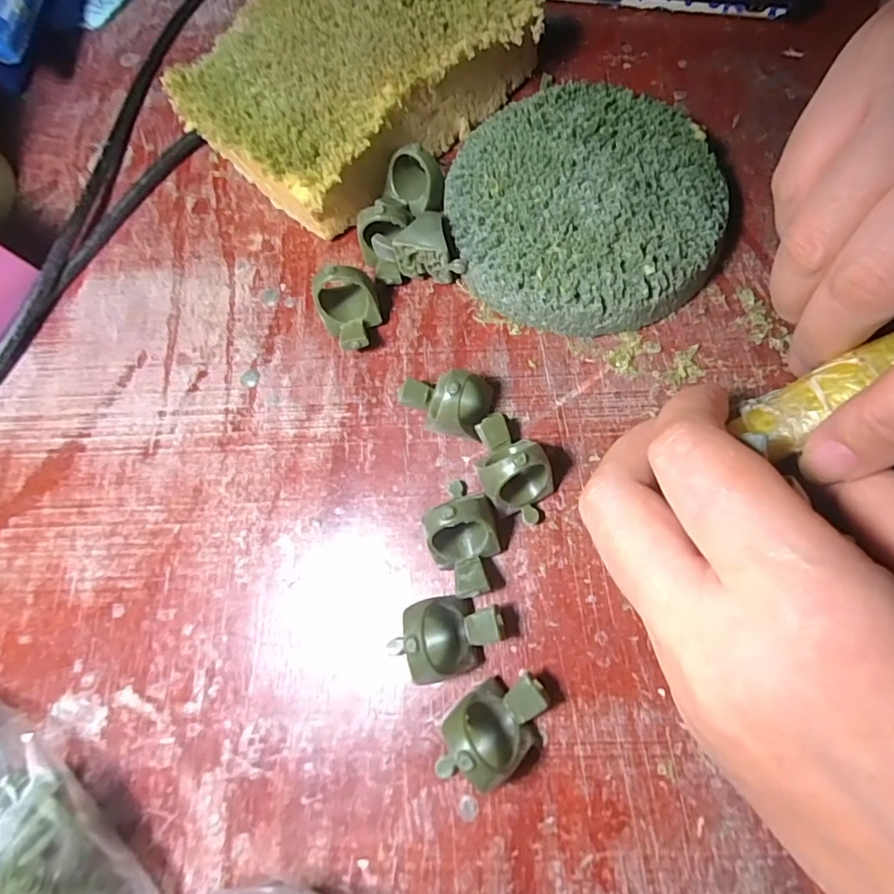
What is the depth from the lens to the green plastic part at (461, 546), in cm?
15.8
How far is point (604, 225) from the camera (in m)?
0.190
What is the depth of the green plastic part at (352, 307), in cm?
19.0
